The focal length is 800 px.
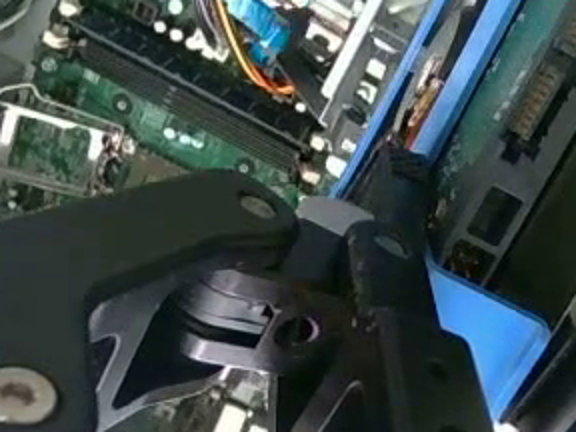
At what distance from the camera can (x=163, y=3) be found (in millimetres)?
430

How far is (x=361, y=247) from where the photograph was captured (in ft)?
0.375

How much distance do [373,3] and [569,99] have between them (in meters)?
0.212

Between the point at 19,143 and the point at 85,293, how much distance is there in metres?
0.428

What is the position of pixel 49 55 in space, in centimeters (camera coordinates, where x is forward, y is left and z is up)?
(46.1, 12.7, 8.6)

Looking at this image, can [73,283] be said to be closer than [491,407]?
Yes

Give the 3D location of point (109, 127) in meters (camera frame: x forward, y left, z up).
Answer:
(0.468, 0.098, 0.049)

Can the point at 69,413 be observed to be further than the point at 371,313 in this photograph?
No

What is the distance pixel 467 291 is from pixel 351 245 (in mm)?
18

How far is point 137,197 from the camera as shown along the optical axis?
10.3cm

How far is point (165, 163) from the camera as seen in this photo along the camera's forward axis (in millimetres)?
475

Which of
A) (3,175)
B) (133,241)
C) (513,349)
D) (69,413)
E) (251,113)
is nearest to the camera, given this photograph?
(69,413)

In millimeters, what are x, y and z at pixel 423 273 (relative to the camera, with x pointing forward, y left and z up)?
(112, -19, -8)

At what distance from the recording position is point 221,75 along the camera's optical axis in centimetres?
43.6

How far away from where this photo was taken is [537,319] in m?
0.117

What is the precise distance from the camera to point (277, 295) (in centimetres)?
10.8

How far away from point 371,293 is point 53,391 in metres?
0.044

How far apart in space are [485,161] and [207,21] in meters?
0.281

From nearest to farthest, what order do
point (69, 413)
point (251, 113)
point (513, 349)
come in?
1. point (69, 413)
2. point (513, 349)
3. point (251, 113)

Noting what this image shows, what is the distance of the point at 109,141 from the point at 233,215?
1.241 ft

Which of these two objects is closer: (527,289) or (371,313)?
(371,313)

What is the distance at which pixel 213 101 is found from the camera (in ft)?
1.469

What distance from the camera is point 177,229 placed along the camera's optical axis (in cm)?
10.0
